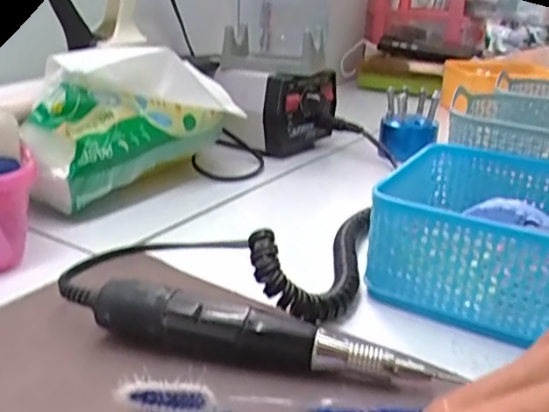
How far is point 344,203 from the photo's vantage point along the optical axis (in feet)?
2.019

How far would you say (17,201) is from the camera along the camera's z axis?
1.119 ft

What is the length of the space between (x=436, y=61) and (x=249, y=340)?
0.720m

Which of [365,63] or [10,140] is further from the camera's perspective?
[365,63]

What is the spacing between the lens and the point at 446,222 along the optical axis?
29.1 cm

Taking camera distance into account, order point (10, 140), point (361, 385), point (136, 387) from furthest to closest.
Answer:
point (10, 140) > point (361, 385) > point (136, 387)

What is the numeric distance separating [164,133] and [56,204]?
98 millimetres

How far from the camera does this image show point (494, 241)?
0.280 m

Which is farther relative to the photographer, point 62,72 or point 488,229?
point 62,72

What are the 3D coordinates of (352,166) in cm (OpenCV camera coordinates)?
(8.0, -4.0, 59.2)

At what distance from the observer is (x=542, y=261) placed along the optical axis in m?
0.272

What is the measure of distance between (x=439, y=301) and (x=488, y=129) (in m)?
0.147

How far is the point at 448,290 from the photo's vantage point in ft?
0.996

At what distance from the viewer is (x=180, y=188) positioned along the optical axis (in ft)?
1.706

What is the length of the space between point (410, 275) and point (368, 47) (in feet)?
2.469

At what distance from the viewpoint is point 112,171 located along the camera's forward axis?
419 millimetres

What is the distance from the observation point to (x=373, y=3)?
3.428 ft

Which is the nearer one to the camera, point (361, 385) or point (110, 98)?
point (361, 385)

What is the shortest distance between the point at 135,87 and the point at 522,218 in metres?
0.291

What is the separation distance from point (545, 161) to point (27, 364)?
330mm

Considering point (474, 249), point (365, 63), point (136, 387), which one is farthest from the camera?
point (365, 63)

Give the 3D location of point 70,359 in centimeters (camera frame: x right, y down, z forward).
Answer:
(-9.5, 7.2, 27.0)

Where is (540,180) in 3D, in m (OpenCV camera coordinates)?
(0.177, -0.017, 0.384)
